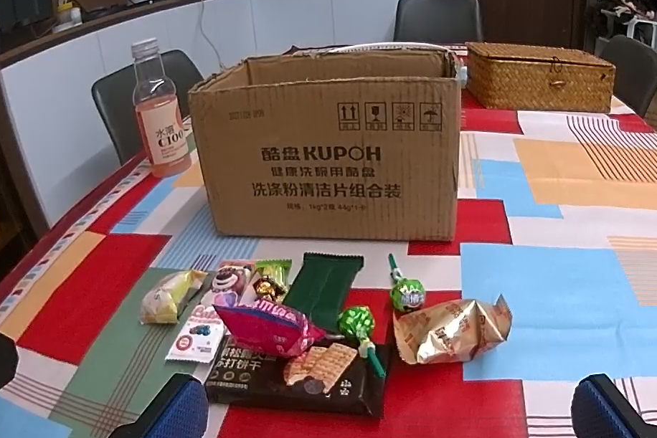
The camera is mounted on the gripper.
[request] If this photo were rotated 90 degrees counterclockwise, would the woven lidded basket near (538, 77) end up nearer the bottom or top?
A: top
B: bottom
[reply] A
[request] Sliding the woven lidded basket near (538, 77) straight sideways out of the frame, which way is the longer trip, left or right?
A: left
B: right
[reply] A
